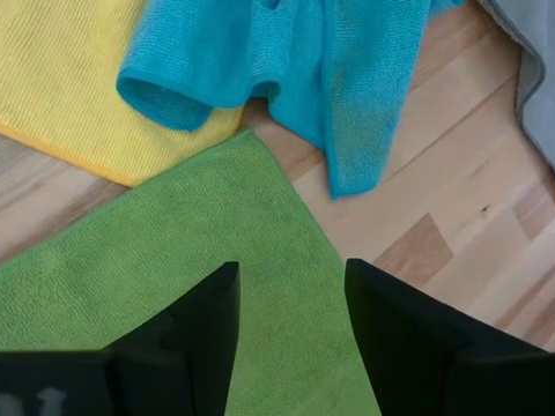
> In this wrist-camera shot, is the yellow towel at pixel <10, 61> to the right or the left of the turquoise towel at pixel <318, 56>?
Left.
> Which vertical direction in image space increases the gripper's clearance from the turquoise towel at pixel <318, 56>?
Down.
